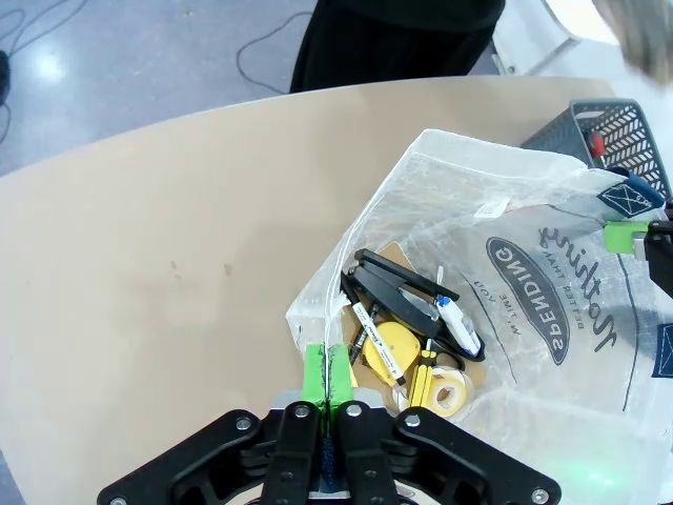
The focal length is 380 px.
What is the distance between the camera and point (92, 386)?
0.348 m

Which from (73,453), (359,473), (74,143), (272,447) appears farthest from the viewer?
(74,143)

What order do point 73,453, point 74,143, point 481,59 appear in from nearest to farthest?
point 73,453 → point 74,143 → point 481,59

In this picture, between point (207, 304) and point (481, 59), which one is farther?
point (481, 59)

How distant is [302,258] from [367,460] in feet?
1.142

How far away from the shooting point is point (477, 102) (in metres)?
0.512

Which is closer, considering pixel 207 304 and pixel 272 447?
pixel 272 447

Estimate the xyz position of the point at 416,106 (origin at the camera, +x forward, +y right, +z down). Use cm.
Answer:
(48.4, 10.0, -22.9)

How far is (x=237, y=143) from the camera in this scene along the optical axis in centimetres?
42.1

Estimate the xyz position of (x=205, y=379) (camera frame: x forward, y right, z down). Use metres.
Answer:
(0.381, -0.150, 0.115)

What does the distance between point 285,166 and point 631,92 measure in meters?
1.461

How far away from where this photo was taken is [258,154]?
0.426m

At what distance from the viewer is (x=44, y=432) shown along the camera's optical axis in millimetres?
322

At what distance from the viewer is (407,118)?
47.8cm

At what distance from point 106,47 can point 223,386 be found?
1.789m

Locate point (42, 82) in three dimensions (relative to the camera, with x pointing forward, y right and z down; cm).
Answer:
(122.3, -143.1, -90.0)

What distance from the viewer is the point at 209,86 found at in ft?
4.549

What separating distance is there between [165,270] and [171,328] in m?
0.064

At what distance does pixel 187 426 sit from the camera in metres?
0.368

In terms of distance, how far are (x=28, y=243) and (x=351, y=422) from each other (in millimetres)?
459

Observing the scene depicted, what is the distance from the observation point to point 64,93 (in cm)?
124.4

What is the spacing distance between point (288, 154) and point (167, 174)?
145 millimetres

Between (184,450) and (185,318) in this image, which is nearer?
(184,450)
